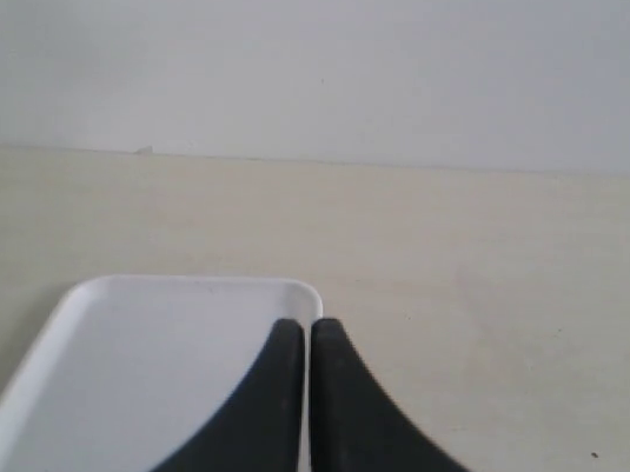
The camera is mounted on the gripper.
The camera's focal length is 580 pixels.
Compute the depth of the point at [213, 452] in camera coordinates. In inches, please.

3in.

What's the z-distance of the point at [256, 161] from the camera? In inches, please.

29in.

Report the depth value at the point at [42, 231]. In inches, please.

22in.

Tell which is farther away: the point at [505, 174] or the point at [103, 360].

The point at [505, 174].

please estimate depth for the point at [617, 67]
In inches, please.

25in.

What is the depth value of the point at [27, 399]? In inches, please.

15in.

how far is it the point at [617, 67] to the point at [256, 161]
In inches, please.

17in.

